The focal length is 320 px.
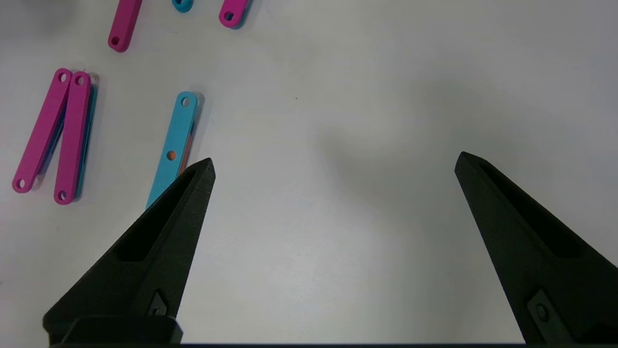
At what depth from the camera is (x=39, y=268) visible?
1.010 ft

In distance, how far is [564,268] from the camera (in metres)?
0.072

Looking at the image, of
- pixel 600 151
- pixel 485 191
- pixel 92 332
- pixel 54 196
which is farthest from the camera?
pixel 54 196

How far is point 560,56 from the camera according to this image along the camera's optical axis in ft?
0.815

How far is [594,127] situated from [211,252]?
32.9 cm

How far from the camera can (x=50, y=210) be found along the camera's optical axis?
0.311 meters

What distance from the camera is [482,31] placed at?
0.849 ft

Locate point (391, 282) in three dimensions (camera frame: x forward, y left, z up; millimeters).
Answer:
(254, -65, -84)

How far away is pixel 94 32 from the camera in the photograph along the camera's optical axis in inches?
12.45

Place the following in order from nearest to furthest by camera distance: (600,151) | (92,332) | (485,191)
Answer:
1. (92,332)
2. (485,191)
3. (600,151)

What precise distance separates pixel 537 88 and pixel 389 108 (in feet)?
0.384

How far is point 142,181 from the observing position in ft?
0.973

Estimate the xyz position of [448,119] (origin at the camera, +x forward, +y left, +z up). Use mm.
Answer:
(258, -113, 48)

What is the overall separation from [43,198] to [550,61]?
479 mm

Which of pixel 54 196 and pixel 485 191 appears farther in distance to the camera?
pixel 54 196

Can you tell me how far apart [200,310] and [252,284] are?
54mm

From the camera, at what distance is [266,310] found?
0.880 ft

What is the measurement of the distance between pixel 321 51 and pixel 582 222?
0.249 metres

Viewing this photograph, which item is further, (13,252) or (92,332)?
(13,252)

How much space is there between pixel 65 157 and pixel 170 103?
0.114 m

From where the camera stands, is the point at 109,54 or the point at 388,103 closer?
the point at 388,103

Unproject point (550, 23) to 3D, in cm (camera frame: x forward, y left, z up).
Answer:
(25.1, -19.3, 12.4)

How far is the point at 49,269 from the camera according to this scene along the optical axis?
30.6cm
